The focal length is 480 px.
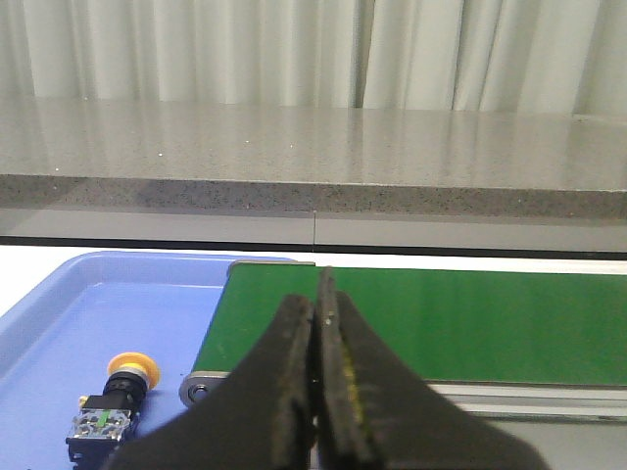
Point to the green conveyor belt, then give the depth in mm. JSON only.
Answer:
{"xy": [431, 324], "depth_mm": 361}

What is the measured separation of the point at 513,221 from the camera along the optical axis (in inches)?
23.95

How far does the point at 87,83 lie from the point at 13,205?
1.889 ft

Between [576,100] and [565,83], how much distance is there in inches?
1.88

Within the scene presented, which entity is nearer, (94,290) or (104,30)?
(94,290)

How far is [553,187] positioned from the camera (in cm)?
59.6

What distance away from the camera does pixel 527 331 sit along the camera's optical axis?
35.3 centimetres

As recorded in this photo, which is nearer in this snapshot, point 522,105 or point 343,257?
point 343,257

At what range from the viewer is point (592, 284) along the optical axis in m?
0.42

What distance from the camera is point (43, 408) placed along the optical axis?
0.36 meters

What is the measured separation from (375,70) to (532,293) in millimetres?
767

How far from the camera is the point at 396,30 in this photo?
103.5cm

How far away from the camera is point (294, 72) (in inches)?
41.94

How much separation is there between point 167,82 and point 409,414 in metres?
1.11

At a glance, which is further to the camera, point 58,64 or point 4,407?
point 58,64

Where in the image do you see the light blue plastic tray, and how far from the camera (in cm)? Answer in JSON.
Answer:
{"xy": [59, 324], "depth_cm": 45.7}

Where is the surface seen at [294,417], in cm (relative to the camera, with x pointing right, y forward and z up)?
(-0.3, 7.2, -3.1)

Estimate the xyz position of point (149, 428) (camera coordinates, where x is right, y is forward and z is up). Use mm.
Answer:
(-118, 348, -155)

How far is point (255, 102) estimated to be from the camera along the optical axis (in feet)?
3.59
